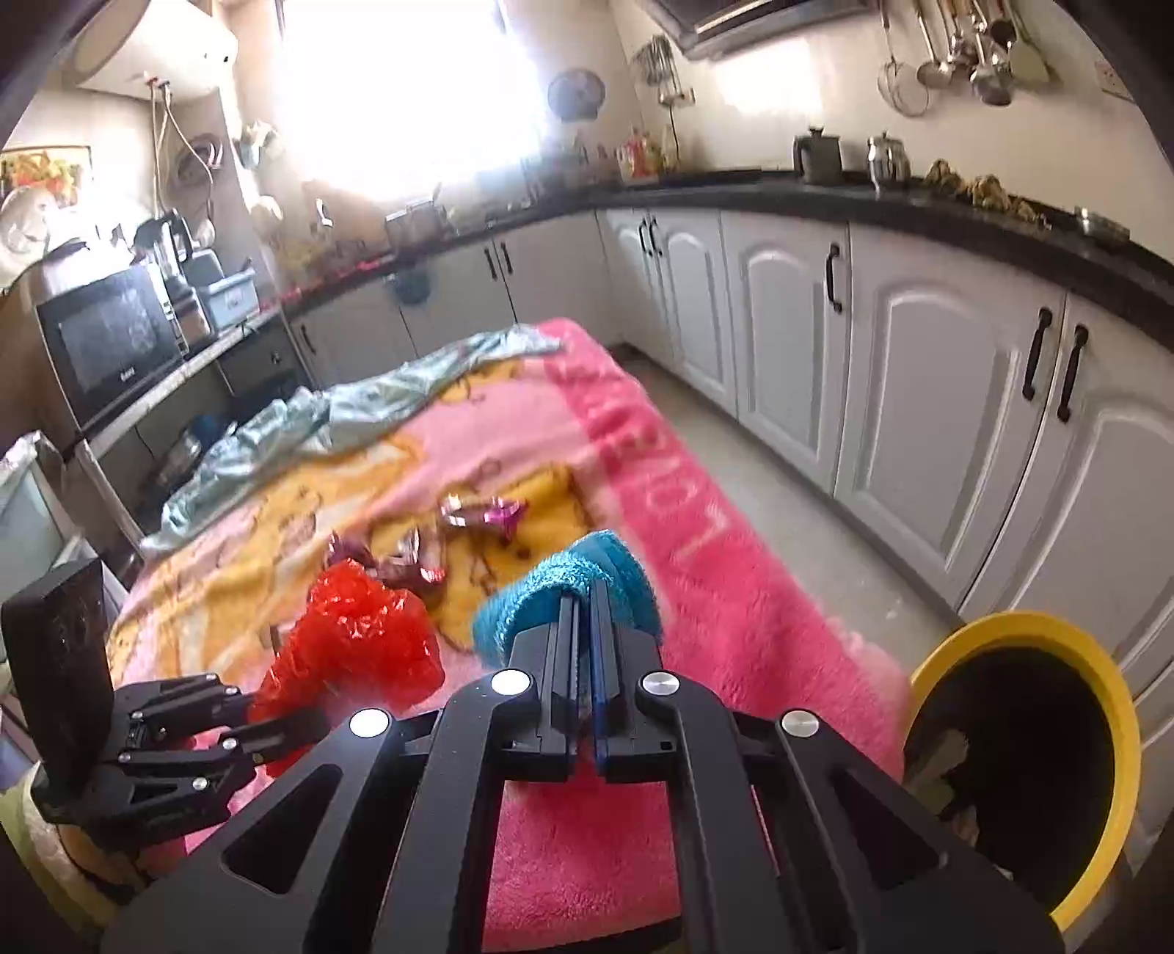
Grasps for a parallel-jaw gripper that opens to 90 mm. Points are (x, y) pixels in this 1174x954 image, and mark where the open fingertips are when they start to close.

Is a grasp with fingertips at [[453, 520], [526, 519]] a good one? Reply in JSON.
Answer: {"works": false, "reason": "too_narrow"}

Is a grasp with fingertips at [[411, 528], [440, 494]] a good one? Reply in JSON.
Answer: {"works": false, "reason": "misses"}

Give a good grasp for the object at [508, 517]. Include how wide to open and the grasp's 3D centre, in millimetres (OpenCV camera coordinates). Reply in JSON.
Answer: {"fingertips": [[464, 549], [509, 493]], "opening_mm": 68, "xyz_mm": [-78, 30, 362]}

